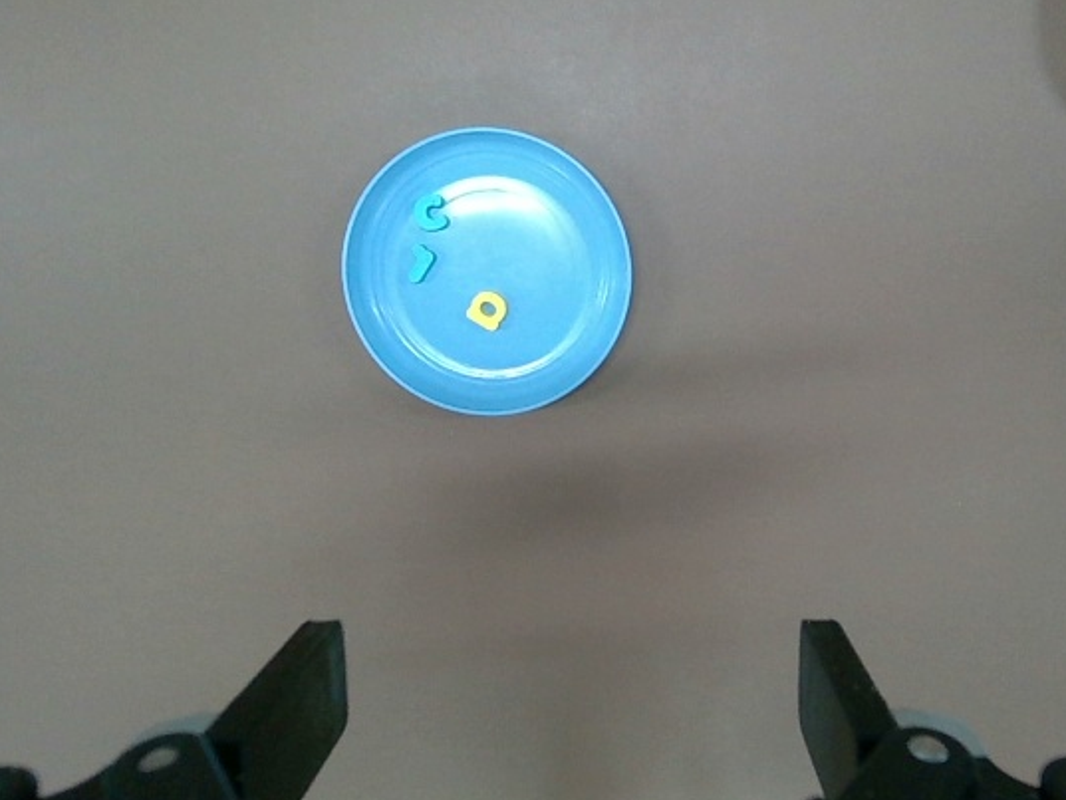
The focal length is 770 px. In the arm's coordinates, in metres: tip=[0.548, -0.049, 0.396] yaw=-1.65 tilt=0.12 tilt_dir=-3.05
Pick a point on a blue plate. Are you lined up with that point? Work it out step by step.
Blue plate: pixel (487, 253)
Going straight down, the gripper lands at: (597, 322)
Offset right in the picture ~ -0.076 m
Offset up in the picture ~ 0.050 m
Picture right, in the arm's axes = (cos(yaw), sin(yaw)) = (cos(-1.65), sin(-1.65)) = (-0.079, -0.997)
Picture up, in the arm's axes = (-sin(yaw), cos(yaw)) = (0.997, -0.079)
Move = offset right * picture right + offset up * picture up = -0.076 * (-0.079, -0.997) + 0.050 * (0.997, -0.079) = (0.056, 0.072) m
New position = tip + move = (0.548, -0.049) + (0.056, 0.072) = (0.604, 0.023) m
Distance to move = sqrt(0.056**2 + 0.072**2) = 0.091 m
Lined up (within 0.02 m)? 0.091 >= 0.02, so no
